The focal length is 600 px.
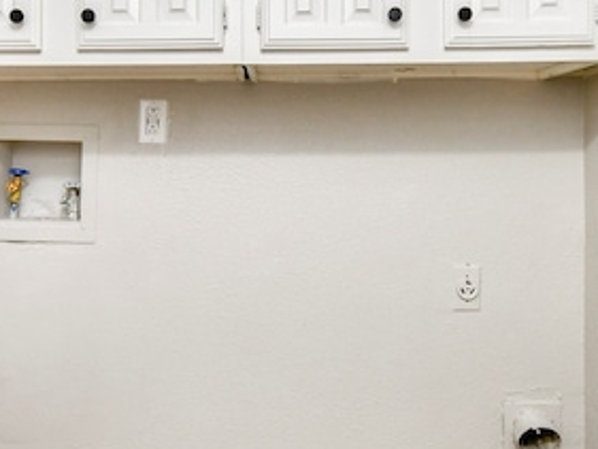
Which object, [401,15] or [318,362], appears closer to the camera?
[401,15]

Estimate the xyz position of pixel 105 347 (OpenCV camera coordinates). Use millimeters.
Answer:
(-551, 344, 1700)

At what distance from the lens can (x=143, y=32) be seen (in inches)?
51.2

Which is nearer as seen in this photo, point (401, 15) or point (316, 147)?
point (401, 15)

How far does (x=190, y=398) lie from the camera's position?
1722 millimetres

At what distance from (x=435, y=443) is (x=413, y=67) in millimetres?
1042

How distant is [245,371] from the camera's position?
1.72 metres

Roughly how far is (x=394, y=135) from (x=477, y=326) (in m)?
0.58

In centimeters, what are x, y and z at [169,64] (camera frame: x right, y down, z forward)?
(-30, -37, 134)

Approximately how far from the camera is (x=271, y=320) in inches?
67.4

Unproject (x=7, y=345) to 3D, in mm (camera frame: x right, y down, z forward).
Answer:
(-829, 339, 1691)

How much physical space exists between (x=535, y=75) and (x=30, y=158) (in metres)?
1.46

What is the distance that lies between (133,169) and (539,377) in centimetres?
128

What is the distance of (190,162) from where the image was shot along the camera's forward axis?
5.47 ft

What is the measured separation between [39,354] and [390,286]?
1010 mm

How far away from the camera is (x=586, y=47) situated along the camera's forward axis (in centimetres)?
134

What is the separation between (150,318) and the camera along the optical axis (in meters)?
1.70

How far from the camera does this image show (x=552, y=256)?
1.71 m

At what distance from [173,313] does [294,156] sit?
56 cm

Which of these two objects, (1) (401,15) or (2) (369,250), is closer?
(1) (401,15)

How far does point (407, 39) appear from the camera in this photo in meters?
1.32
